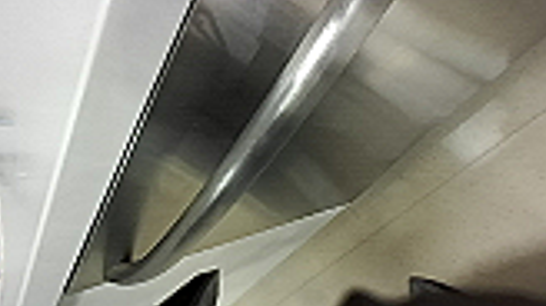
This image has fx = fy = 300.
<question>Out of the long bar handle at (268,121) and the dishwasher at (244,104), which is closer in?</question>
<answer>The closer one is the long bar handle.</answer>
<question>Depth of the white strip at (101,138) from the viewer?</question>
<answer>Estimated at 18.1 cm.</answer>
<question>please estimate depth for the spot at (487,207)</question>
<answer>I'd say 74.4 cm.</answer>
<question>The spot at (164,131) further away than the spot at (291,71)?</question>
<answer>Yes.</answer>
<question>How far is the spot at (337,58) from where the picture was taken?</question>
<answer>It's about 14.8 cm away.</answer>
